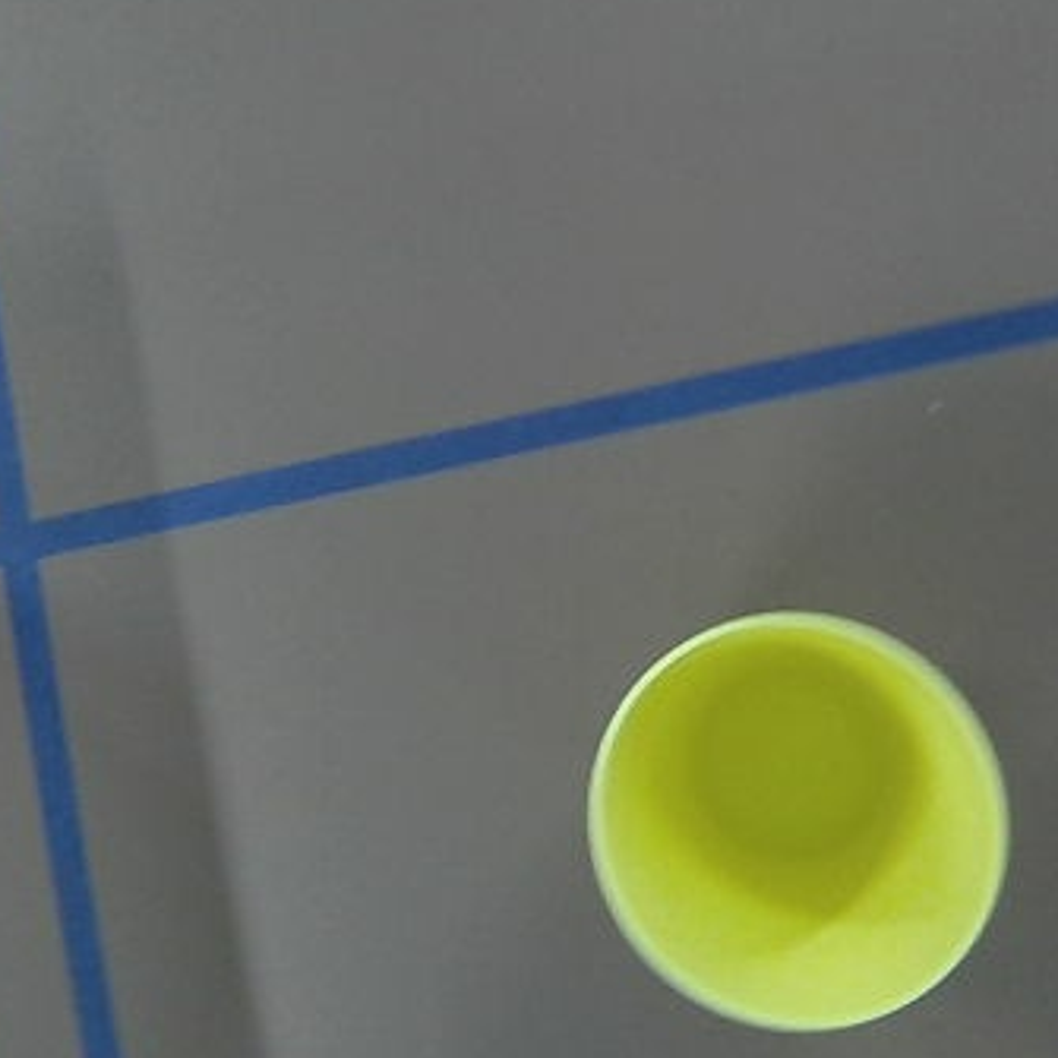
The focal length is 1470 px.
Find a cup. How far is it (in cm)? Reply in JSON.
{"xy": [797, 819], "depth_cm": 34.0}
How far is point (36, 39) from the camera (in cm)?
38.7
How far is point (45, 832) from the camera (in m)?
0.373
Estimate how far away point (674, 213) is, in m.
0.359
